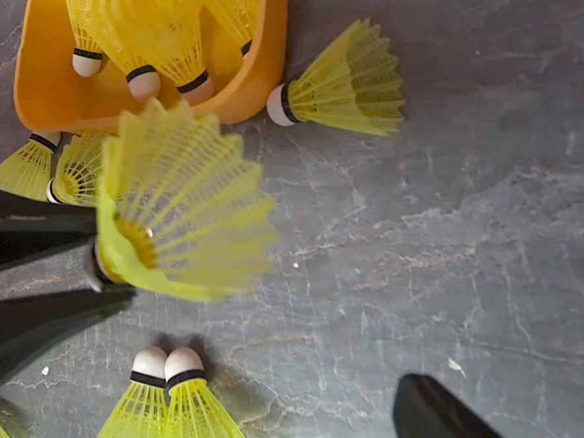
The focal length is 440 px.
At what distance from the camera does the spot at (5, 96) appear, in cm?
About 44.4cm

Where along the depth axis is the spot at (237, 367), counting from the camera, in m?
About 0.315m

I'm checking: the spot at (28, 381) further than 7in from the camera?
Yep

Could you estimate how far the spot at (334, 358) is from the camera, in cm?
About 29.4cm

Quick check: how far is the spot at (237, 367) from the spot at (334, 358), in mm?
About 67mm

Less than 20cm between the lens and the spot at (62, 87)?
Nope

